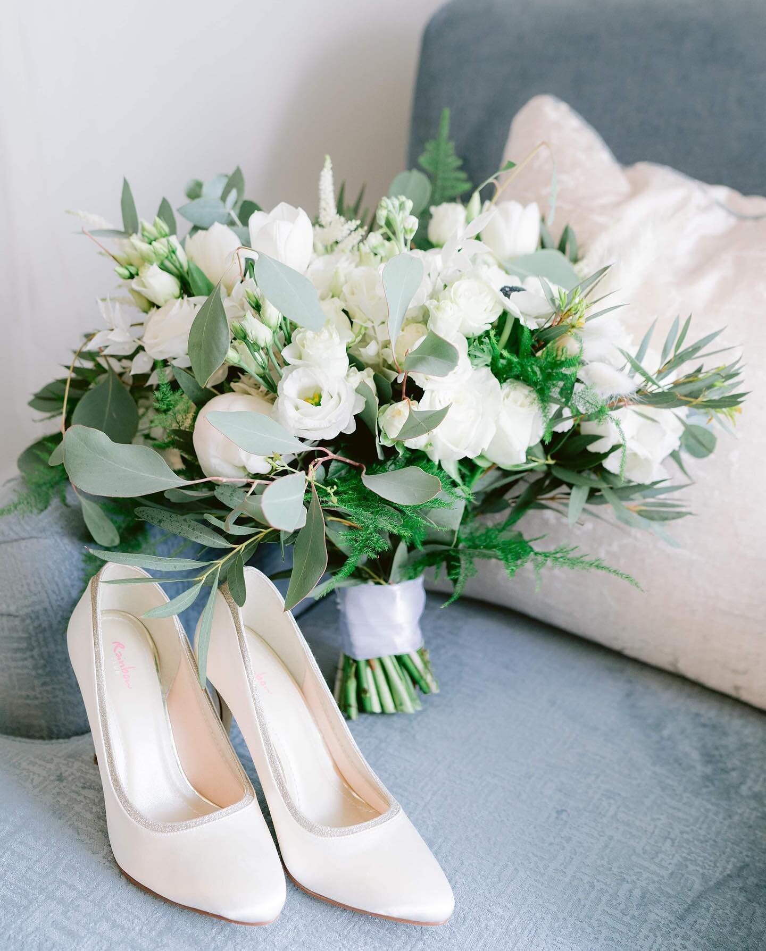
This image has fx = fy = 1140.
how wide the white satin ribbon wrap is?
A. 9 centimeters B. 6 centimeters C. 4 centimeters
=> B.
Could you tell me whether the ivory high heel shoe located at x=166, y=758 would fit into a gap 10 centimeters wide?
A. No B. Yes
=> B.
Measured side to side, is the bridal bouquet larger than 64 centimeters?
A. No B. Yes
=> A.
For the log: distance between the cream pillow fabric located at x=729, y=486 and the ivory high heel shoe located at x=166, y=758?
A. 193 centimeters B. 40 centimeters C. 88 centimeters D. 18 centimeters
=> B.
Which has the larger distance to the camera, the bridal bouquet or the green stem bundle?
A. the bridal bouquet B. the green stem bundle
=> B.
